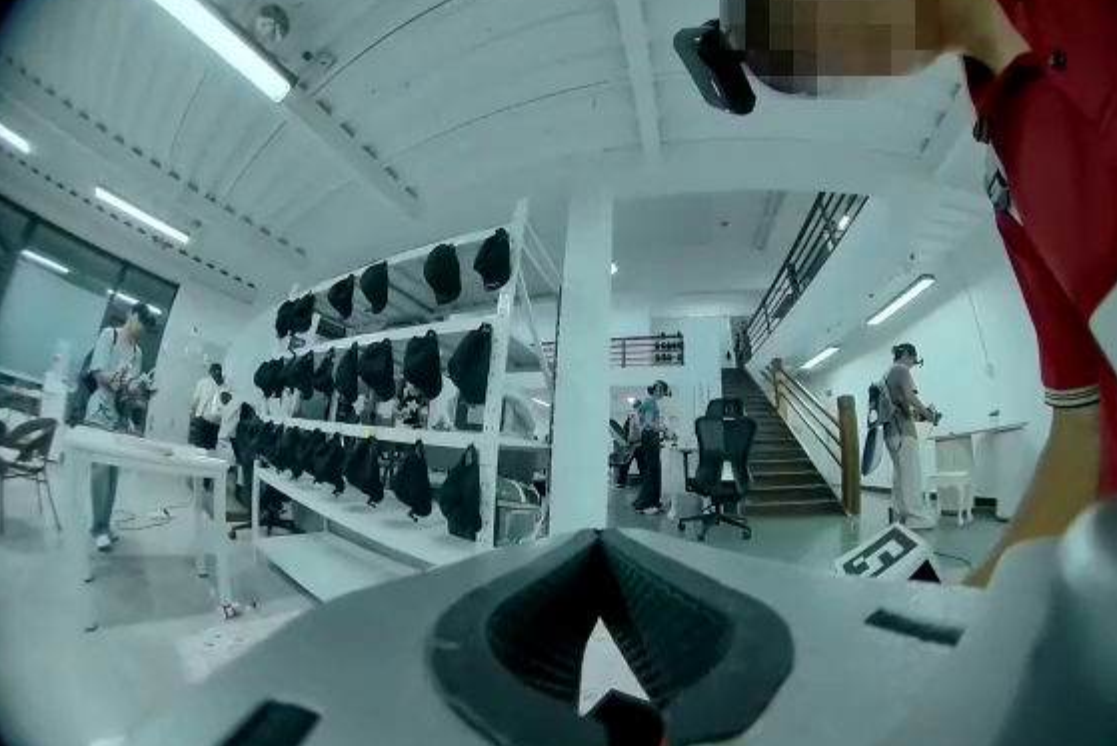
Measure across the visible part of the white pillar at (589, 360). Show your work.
Physical size: about 25.7 cm
Edges: (556, 360), (608, 361)
Size in the image = sqrt((608 - 556)^2 + (361 - 360)^2) = 52 px
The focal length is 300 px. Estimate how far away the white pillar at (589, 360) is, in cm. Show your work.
Distance from the camera = focal length * physical size / size in the image = 300 * 25.7 / 52 = 148.3 cm
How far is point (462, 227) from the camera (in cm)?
252.7
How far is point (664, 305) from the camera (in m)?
5.101
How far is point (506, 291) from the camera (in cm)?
107.8
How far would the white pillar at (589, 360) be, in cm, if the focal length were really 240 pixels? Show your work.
Distance from the camera = focal length * physical size / size in the image = 240 * 25.7 / 52 = 118.6 cm
